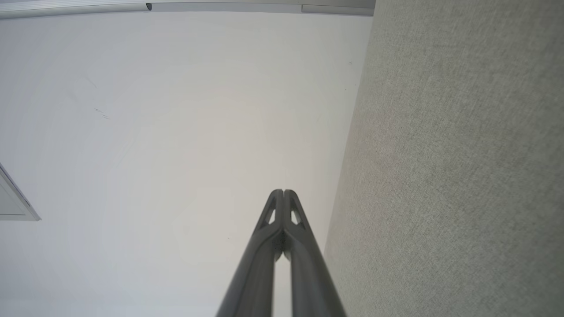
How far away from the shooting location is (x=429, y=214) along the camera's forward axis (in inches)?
6.72

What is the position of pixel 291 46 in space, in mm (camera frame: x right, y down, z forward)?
(22, -254, 479)

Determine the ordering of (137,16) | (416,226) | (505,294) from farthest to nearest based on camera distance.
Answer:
(137,16) → (416,226) → (505,294)

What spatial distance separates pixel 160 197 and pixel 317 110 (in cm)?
46.2

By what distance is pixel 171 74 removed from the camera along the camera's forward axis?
468 mm

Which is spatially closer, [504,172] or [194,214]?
[504,172]

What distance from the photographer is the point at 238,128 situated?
0.52m

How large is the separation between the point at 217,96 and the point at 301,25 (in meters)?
0.24

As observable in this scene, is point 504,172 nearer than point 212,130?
Yes

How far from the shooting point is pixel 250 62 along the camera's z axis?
482 mm

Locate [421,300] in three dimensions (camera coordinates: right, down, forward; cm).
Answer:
(11.9, 11.9, 17.9)

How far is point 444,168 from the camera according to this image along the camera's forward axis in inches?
6.14

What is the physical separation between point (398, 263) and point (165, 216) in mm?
578

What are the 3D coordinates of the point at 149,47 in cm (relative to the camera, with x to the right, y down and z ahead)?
(-27.9, -23.8, 44.8)

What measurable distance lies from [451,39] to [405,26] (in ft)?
0.25

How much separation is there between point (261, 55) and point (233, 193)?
35.1 centimetres

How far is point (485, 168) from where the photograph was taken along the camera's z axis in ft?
0.41

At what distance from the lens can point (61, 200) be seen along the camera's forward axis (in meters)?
0.57

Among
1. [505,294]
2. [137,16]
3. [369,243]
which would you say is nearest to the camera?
[505,294]

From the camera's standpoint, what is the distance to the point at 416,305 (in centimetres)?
18.5

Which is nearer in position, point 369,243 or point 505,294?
point 505,294

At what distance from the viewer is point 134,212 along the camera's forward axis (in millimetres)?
586

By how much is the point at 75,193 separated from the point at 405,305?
769 millimetres
